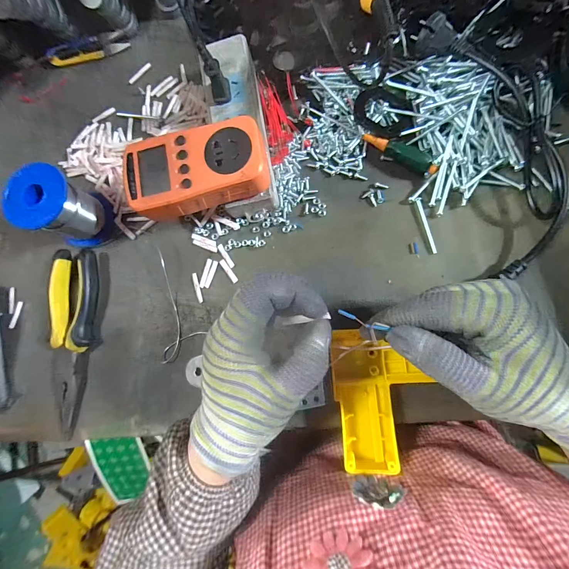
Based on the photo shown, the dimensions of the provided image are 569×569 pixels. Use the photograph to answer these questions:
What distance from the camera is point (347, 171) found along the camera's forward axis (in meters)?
0.283

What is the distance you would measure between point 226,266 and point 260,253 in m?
0.037

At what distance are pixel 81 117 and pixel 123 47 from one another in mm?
97

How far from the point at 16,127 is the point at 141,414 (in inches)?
14.93

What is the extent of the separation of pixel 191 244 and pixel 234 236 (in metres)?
0.048

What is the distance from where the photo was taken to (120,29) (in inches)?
12.99

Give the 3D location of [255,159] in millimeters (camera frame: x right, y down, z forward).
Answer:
(-24, -102, 226)

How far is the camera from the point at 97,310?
0.293m

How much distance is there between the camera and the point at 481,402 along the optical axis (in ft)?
0.516

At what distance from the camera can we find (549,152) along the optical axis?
0.784ft

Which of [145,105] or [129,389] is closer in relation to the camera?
[129,389]

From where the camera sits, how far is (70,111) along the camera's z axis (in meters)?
0.337

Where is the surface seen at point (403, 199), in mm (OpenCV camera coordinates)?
(118, -84, 276)

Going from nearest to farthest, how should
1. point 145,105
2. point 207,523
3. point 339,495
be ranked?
point 207,523 → point 339,495 → point 145,105

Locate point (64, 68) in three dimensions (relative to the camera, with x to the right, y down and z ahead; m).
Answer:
(-0.265, -0.261, 0.337)

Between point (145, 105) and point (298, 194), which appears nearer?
point (298, 194)

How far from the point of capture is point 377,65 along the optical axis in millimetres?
286

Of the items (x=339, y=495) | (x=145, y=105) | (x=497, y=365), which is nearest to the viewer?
(x=497, y=365)

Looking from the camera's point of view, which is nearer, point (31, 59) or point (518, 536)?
point (518, 536)

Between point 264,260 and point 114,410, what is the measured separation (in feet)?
0.704

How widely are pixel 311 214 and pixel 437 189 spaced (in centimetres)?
12.1

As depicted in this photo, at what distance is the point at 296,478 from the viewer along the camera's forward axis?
236 millimetres

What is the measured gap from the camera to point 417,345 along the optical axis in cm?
16.7
